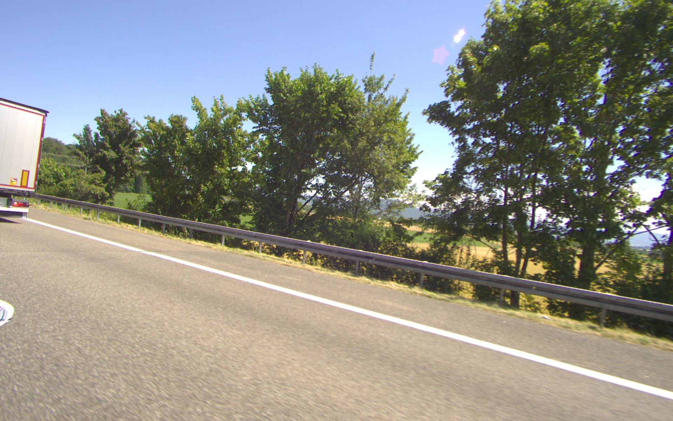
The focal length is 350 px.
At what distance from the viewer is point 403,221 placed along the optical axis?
13961 millimetres

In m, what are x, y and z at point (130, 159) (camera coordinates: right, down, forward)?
(-18.03, -5.05, 30.06)

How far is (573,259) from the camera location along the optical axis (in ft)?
33.5

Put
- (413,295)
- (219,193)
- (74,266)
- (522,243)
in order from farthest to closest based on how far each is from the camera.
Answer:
(219,193)
(522,243)
(413,295)
(74,266)

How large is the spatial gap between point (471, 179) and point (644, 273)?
17.9ft

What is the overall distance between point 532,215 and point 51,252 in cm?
1427

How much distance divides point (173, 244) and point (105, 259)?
196 inches

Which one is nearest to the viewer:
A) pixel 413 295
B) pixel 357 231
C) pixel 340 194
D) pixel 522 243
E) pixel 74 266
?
pixel 74 266

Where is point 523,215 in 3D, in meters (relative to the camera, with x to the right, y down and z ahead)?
(6.06, -0.14, 11.28)

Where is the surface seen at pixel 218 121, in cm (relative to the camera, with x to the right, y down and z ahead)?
(-682, -539, 1970)

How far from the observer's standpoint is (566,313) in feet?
32.5

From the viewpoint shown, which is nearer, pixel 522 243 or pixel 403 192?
pixel 522 243

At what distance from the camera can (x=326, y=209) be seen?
48.9 ft

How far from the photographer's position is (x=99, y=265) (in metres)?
7.33

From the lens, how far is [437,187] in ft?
42.8

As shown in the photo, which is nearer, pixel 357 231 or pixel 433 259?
pixel 433 259

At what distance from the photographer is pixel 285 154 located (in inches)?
658

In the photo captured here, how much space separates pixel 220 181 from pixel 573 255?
675 inches

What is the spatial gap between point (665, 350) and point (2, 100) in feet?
58.7

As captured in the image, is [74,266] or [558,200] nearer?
[74,266]

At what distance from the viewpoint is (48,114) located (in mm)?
11666

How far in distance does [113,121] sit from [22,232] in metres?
23.6

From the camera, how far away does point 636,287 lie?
9.29m
